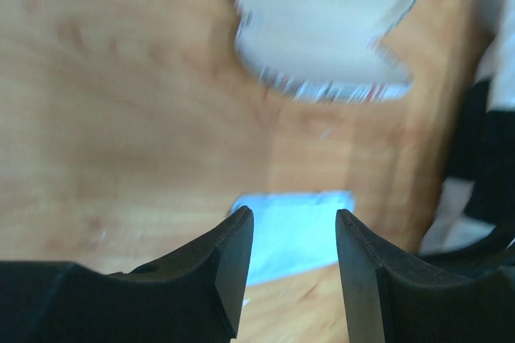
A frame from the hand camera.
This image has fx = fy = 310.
distance left right from fingers to the light-blue cloth near [293, 239] in meters?
left: 0.002

The light-blue cloth near [293, 239]: still ahead of the fingertips after they advance 0.07 m in the direction they face? Write 1 for yes and 0 for no.
0

